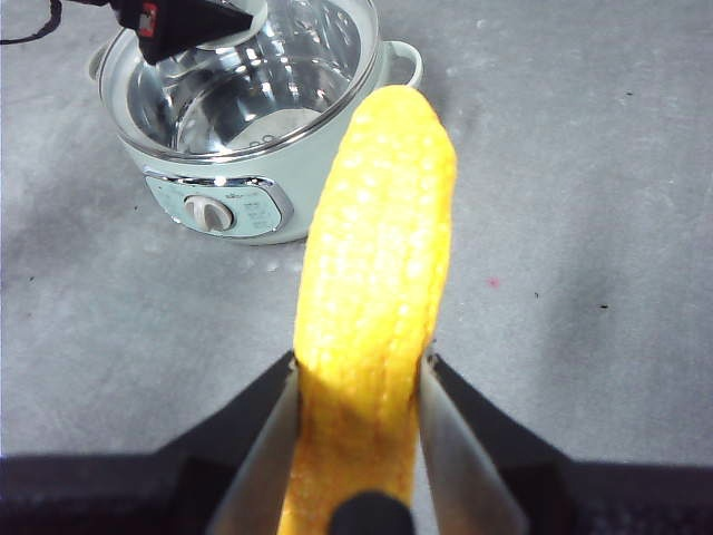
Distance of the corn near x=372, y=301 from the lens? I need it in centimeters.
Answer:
The corn near x=372, y=301 appears at a camera distance of 11.5 centimeters.
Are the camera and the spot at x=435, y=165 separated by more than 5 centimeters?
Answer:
yep
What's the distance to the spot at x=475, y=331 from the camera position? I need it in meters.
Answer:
The distance between the lens and the spot at x=475, y=331 is 0.419 meters.
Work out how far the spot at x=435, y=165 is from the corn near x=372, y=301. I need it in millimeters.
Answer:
Taking depth into account, the spot at x=435, y=165 and the corn near x=372, y=301 are 36 millimeters apart.
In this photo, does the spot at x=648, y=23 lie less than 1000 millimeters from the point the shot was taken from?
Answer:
yep
